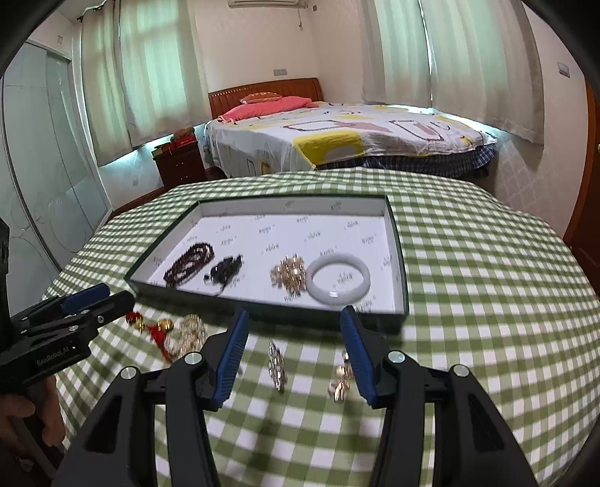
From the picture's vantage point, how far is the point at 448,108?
108.6 cm

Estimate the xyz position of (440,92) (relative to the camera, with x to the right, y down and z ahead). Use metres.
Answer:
(1.068, -1.192, 1.069)

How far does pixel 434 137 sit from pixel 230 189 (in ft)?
2.97

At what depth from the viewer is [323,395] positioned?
15.4 cm

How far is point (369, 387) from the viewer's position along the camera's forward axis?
0.06 meters

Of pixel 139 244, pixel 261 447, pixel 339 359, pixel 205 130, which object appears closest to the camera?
pixel 261 447

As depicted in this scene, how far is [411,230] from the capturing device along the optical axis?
299mm

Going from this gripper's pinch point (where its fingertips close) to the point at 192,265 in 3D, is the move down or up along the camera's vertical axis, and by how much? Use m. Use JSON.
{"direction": "up", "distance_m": 0.026}

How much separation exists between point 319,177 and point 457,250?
0.36m

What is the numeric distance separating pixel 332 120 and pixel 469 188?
0.66 m

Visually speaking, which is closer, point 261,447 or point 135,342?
point 261,447

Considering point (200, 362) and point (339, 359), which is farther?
point (339, 359)

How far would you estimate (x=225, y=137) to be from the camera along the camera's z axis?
1.29m

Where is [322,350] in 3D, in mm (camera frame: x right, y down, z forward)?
(25, 80, 185)

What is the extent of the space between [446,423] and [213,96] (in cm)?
274.1

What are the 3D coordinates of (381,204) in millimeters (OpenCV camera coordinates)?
(132, -79, 320)

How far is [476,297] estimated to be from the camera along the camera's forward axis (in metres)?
0.19

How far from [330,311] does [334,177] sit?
425mm

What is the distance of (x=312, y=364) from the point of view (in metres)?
0.18

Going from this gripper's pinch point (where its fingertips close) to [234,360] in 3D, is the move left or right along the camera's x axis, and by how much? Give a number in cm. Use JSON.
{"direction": "left", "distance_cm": 2.5}

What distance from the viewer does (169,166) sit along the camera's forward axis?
1.85 meters

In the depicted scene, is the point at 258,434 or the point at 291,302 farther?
the point at 291,302

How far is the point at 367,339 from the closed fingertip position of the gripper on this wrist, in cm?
5.2

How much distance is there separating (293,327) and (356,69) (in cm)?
259.0

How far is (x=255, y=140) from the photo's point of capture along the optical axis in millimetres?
775

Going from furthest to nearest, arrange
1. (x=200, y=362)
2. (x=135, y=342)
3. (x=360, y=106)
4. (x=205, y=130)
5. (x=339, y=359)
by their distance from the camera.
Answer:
1. (x=205, y=130)
2. (x=360, y=106)
3. (x=135, y=342)
4. (x=339, y=359)
5. (x=200, y=362)

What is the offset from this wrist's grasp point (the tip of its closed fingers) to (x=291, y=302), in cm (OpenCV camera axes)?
(-0.3, 0.9, 10.1)
